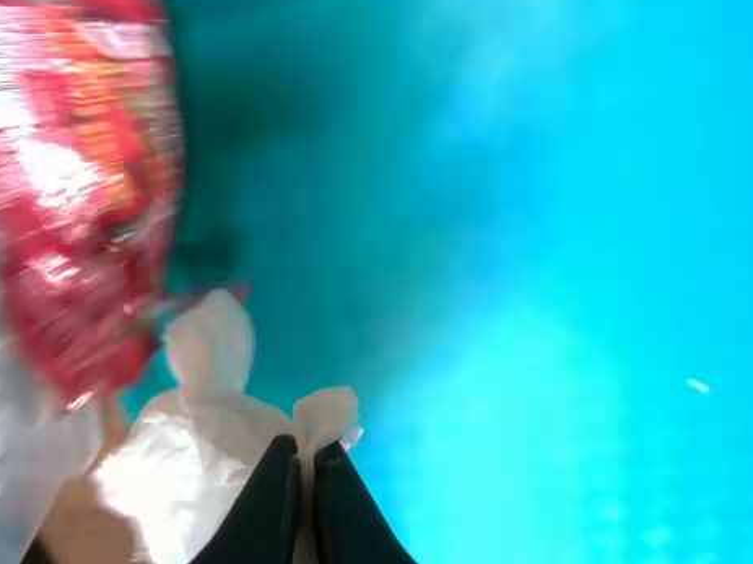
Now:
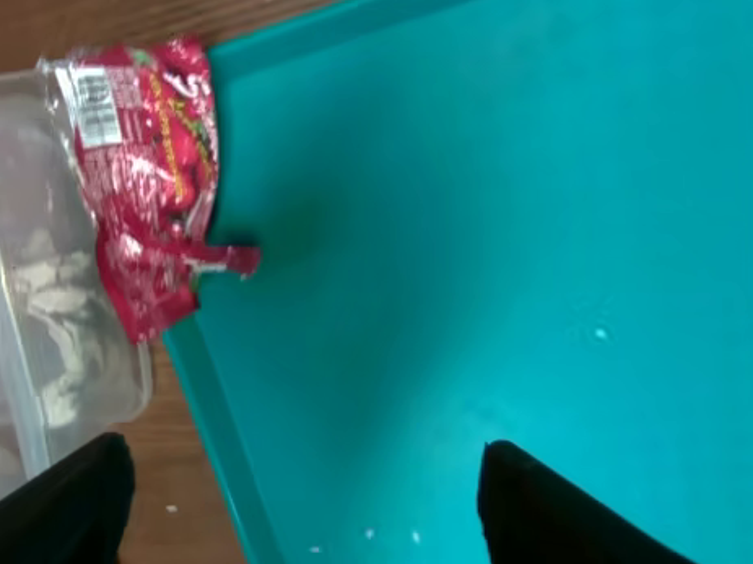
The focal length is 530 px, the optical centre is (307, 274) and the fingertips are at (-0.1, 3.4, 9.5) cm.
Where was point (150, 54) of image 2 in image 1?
out of view
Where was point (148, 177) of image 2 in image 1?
[72, 179]
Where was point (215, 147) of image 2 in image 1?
[174, 123]
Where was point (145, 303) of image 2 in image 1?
[80, 356]
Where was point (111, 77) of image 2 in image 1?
[1, 21]
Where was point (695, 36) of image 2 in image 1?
out of view
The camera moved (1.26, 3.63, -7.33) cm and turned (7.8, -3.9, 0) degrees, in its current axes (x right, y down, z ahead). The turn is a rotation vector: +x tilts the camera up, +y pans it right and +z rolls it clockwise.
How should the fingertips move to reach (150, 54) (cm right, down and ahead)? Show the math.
Match in image 1: out of view, so can't triangulate
Depth by eye ≈ 22.0 cm
Right of the camera = (x - centre x) · depth / focal length = (150 - 307) · 22.0 / 530 = -6.5 cm
Down from the camera = (y - centre y) · depth / focal length = (54 - 274) · 22.0 / 530 = -9.1 cm
Offset = (right, down, depth) - fingertips = (-6.5, -9.1, 22.0) - (-0.1, 3.4, 9.5) = (-6.4, -12.5, 12.5) cm
Between the fingers? no
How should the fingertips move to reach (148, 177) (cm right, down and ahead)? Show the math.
Match in image 1: (72, 179)
Lens distortion: small
With the camera's turn undone = (72, 179) rotated by (-7.8, 3.9, 0) degrees = (117, 254)
Parallax in y = 254 - 177 = 77 px
Pixels from centre = 254 - 274 = -20 px
Depth = (focal length · move down - pixels from centre · move ahead) / parallax = (530 · 3.63 - (-20) · (-7.33)) / 77 = (1923.9 - 146.6) / 77 = 1777.3 / 77 = 23.1 cm
Right of the camera = (x - centre x) · depth / focal length = (148 - 307) · 23.1 / 530 = -6.9 cm
Down from the camera = (y - centre y) · depth / focal length = (177 - 274) · 23.1 / 530 = -4.2 cm
Offset = (right, down, depth) - fingertips = (-6.9, -4.2, 23.1) - (-0.1, 3.4, 9.5) = (-6.8, -7.6, 13.6) cm
Between the fingers? no
